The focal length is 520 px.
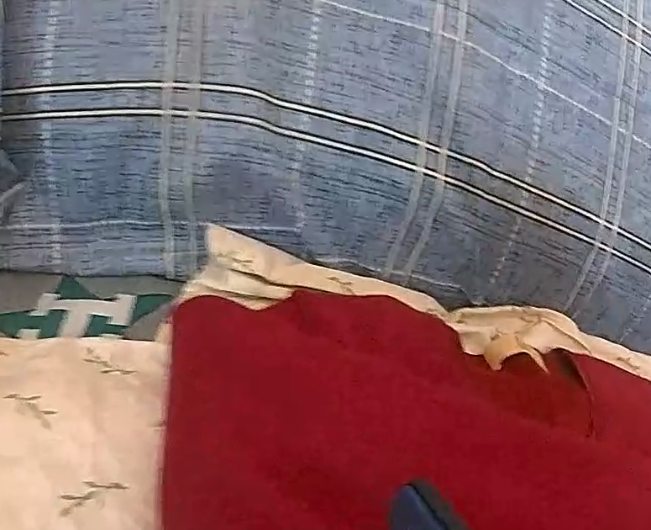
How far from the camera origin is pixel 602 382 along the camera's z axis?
29.2 cm

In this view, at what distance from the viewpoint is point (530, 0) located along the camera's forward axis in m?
0.284

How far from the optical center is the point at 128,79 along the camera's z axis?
0.253m

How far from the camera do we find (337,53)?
0.895ft

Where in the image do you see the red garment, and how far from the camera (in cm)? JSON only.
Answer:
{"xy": [326, 487], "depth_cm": 16.5}

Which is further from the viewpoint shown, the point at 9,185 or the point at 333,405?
the point at 9,185

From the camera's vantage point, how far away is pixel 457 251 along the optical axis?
12.45 inches

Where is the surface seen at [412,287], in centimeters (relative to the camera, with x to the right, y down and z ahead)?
(5.6, 1.3, 33.0)

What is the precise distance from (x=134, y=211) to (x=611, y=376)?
12.60 inches

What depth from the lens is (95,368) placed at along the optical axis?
0.690 ft

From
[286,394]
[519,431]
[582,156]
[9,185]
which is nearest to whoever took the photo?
[286,394]

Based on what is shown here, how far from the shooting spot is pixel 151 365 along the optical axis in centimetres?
21.9

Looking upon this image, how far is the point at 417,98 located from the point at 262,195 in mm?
106

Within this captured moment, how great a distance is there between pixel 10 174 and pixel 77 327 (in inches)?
4.07

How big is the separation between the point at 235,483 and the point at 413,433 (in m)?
0.079

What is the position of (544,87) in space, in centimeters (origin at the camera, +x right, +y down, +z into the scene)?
(14.7, -11.4, 29.9)

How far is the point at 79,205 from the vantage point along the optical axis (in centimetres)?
27.6

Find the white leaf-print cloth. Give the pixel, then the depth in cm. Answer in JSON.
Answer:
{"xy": [33, 459], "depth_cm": 16.0}

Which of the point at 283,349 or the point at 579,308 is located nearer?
the point at 283,349
